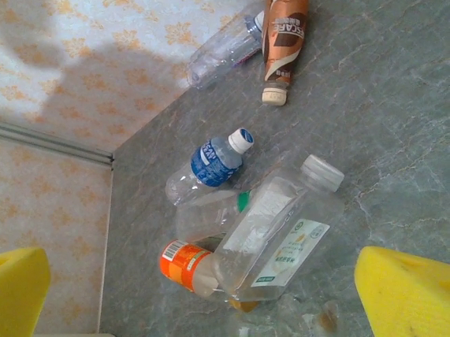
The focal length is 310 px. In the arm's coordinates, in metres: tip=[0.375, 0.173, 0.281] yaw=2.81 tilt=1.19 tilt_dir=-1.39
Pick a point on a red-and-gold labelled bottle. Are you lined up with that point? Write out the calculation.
Red-and-gold labelled bottle: at (286, 12)
Spot straight below the gripper: right of the picture
Error right in the picture ≈ -0.064 m
Error up in the picture ≈ 0.333 m
Picture right, in the arm's axes = (cos(yaw), sin(yaw)) = (cos(2.81), sin(2.81)) = (-0.946, 0.326)
Picture up, in the arm's axes = (-sin(yaw), cos(yaw)) = (-0.326, -0.946)
Move = error right × picture right + error up × picture up = -0.064 × (-0.946, 0.326) + 0.333 × (-0.326, -0.946) = (-0.048, -0.336) m
New position = tip + move = (0.375, 0.173) + (-0.048, -0.336) = (0.327, -0.163) m
Distance to move = √((-0.048)² + (-0.336)²) = 0.339 m
Lined up (within 0.02 m)? 0.339 ≥ 0.02, so no
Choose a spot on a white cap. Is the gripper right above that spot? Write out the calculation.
White cap: at (240, 140)
Spot straight below the gripper: right of the picture
Error right in the picture ≈ -0.173 m
Error up in the picture ≈ 0.190 m
Picture right, in the arm's axes = (cos(yaw), sin(yaw)) = (cos(2.81), sin(2.81)) = (-0.946, 0.326)
Picture up, in the arm's axes = (-sin(yaw), cos(yaw)) = (-0.326, -0.946)
Move = error right × picture right + error up × picture up = -0.173 × (-0.946, 0.326) + 0.190 × (-0.326, -0.946) = (0.102, -0.236) m
New position = tip + move = (0.375, 0.173) + (0.102, -0.236) = (0.477, -0.063) m
Distance to move = √(0.102² + (-0.236)²) = 0.257 m
Lined up (within 0.02 m)? 0.257 ≥ 0.02, so no
